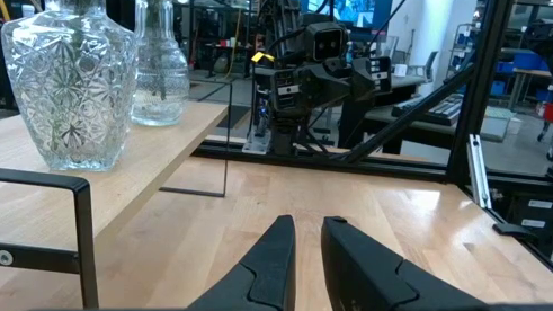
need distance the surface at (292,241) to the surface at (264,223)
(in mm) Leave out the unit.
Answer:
448
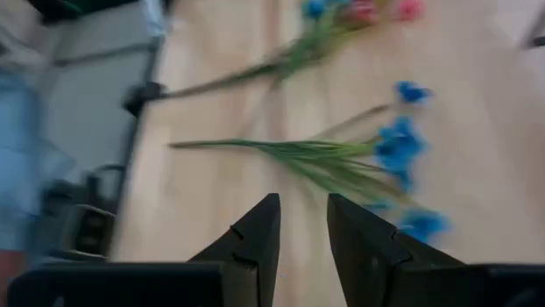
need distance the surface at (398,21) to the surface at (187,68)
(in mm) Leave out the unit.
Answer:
276
